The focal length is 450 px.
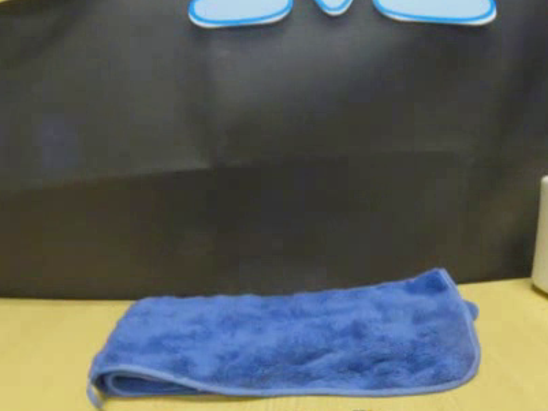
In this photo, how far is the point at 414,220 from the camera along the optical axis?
542 millimetres

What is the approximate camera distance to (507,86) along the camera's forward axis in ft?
1.63

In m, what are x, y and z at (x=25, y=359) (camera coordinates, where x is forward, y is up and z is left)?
(0.396, -0.186, 0.282)

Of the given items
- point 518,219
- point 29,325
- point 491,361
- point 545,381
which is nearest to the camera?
point 545,381

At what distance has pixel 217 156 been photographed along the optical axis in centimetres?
53.0

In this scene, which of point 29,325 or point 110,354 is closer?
point 110,354

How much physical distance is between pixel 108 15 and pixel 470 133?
0.51 m

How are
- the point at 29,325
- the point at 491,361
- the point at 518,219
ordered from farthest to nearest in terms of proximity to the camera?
the point at 518,219 → the point at 29,325 → the point at 491,361

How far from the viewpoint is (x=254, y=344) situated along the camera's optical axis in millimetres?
377

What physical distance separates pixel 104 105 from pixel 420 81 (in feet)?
1.32

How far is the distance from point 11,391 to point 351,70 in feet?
1.82

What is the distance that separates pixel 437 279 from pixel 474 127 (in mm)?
234

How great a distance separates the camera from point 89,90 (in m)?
0.52

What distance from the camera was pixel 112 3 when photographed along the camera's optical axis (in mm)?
502

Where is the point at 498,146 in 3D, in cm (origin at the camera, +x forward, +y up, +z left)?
(51.6, 9.3, -29.5)

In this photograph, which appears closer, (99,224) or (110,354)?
(110,354)

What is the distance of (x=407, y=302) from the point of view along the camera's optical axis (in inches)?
17.09

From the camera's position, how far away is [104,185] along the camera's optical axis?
53.5cm

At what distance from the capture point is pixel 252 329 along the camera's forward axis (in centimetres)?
41.4

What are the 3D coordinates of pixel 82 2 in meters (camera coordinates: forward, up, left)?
(0.499, 0.320, 0.273)

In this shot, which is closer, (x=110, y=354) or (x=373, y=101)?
(x=110, y=354)

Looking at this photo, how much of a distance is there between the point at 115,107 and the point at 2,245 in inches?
11.35

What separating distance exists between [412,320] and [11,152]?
56.0 cm
